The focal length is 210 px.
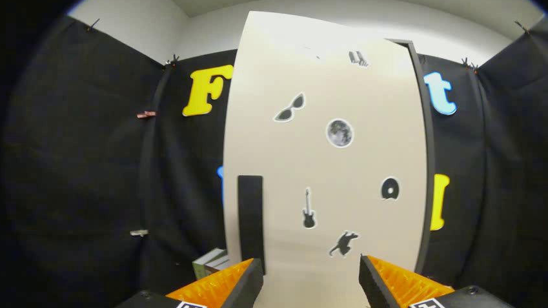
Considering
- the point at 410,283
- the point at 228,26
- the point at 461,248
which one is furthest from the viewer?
the point at 228,26

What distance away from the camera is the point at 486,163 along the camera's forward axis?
0.693 meters

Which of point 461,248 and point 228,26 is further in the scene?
point 228,26

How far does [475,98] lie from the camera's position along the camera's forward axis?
2.420ft

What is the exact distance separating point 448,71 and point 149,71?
1.641m

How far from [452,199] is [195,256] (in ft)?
4.177

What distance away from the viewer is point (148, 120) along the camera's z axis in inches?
36.79

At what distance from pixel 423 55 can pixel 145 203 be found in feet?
5.615

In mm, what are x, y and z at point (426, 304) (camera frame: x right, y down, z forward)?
(61, 72, 48)

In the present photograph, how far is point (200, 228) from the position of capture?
812 mm

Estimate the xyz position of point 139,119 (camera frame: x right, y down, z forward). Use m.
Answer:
(-0.683, -0.211, 0.891)

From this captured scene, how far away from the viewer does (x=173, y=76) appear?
97.6 centimetres

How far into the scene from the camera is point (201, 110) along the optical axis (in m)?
0.901

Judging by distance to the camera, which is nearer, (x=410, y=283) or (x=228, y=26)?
(x=410, y=283)

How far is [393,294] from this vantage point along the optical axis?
71 millimetres

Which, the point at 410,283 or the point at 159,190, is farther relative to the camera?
the point at 159,190

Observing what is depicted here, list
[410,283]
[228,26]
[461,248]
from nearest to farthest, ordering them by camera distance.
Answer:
[410,283] < [461,248] < [228,26]

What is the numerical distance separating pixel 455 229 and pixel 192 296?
1.196 meters

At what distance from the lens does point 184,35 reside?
3.980 feet

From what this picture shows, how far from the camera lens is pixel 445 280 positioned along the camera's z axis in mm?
672

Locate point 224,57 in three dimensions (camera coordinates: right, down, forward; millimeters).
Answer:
(-261, -537, 920)

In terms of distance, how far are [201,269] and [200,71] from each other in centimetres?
94.8

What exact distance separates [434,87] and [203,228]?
4.479 feet
